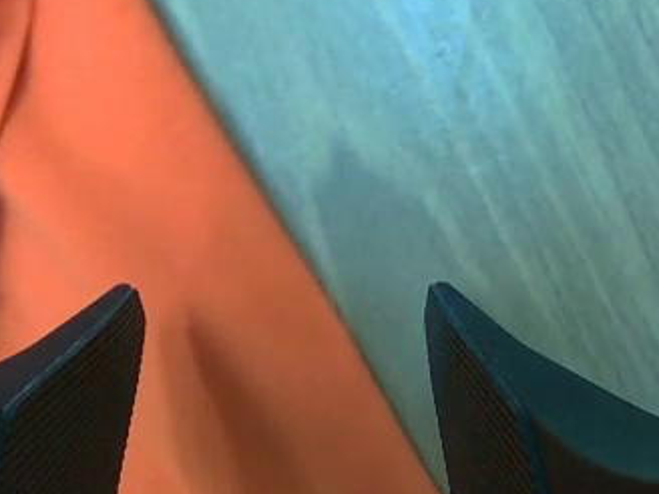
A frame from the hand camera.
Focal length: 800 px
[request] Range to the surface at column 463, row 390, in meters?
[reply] 0.120 m or so.
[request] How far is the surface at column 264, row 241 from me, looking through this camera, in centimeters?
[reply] Roughly 17.4 cm from the viewpoint.
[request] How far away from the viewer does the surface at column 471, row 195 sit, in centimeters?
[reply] The camera is 16.8 cm from the surface at column 471, row 195.
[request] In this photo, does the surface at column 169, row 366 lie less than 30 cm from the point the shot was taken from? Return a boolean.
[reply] True
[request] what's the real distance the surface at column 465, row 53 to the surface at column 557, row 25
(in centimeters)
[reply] About 1.9 cm, straight-line.
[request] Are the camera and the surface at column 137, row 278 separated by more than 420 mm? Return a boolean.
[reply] False
